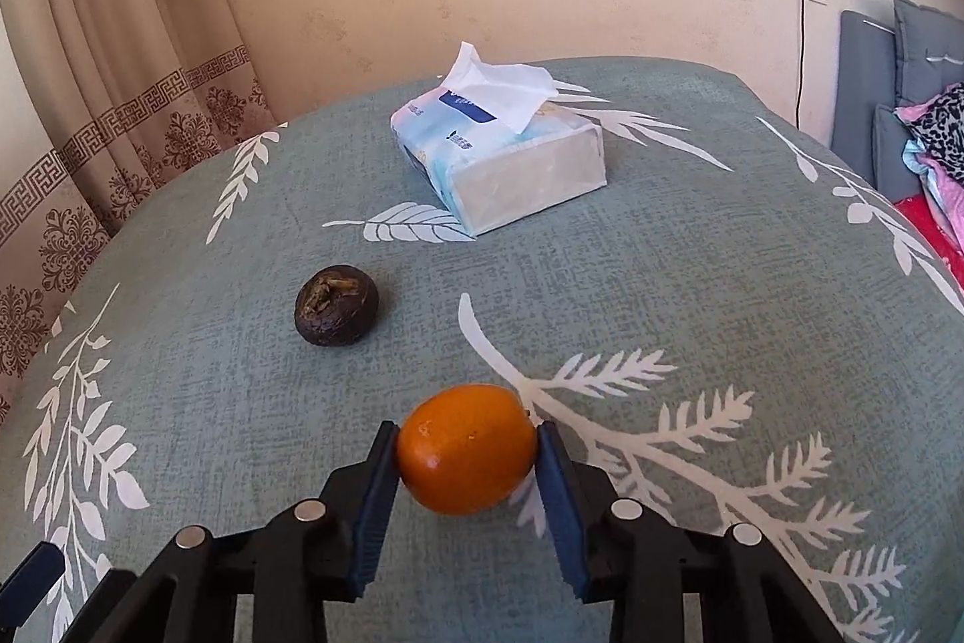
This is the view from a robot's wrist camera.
Input: If the soft tissue pack slid steadily rightward across the picture while the dark brown round fruit near (337, 304) stayed put, would their side-to-side gap shrink at first? Return JSON.
Output: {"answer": "no"}
Input: Suppose the dark brown round fruit near (337, 304) got nudged directly toward the soft tissue pack. Would it move to the right or left in the image? Return JSON.
Output: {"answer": "right"}
